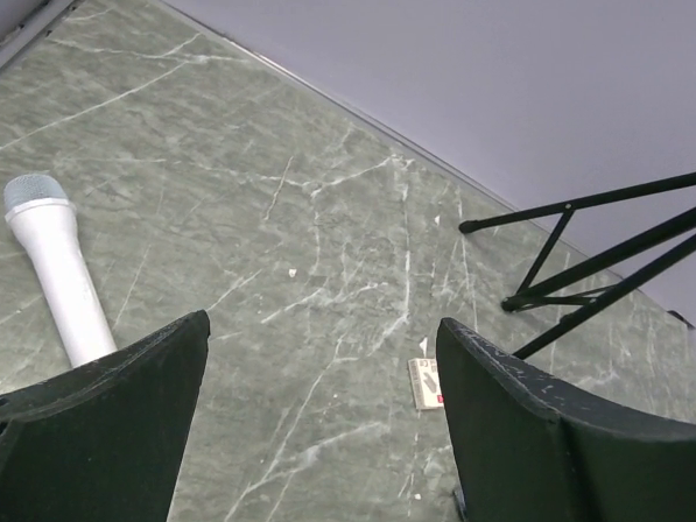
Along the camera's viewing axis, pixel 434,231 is sixty-three centimetres out.
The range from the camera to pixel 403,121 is sixty-eight centimetres.
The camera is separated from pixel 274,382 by forty-two centimetres.
